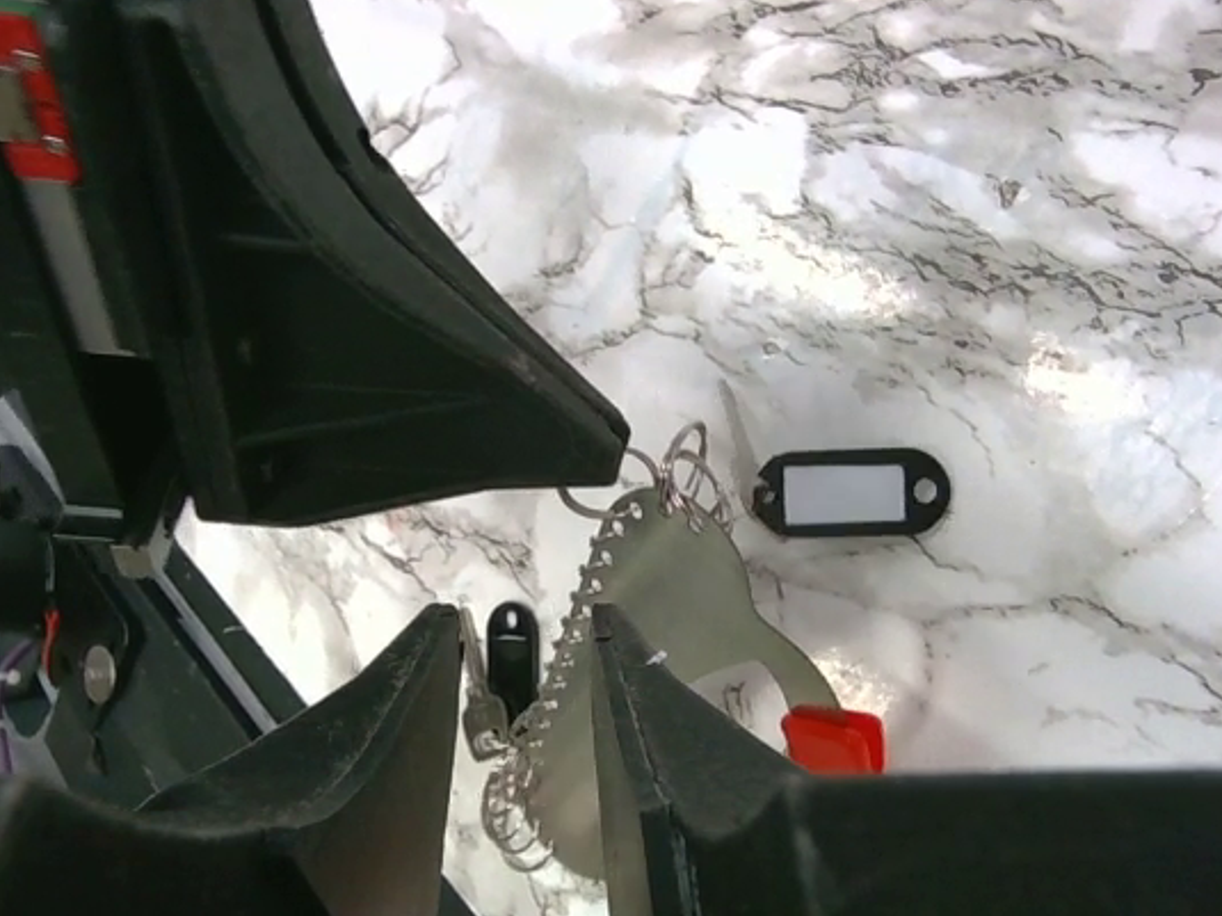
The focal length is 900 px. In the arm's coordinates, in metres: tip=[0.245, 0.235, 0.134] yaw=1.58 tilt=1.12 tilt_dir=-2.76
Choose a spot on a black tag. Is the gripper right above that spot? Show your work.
Black tag: at (814, 494)
Going straight down, the gripper lands at: (801, 617)
Gap right in the image ≈ 0.005 m
Gap up in the image ≈ 0.034 m
Image right, in the arm's axes = (cos(yaw), sin(yaw)) = (cos(1.58), sin(1.58)) = (-0.009, 1.000)
Image up, in the arm's axes = (-sin(yaw), cos(yaw)) = (-1.000, -0.009)
Move = gap right × image right + gap up × image up = 0.005 × (-0.009, 1.000) + 0.034 × (-1.000, -0.009) = (-0.034, 0.005) m
Target = tip + move = (0.245, 0.235) + (-0.034, 0.005) = (0.211, 0.240) m
Distance to move = √((-0.034)² + 0.005²) = 0.034 m
Lined up (within 0.02 m)? 0.034 ≥ 0.02, so no
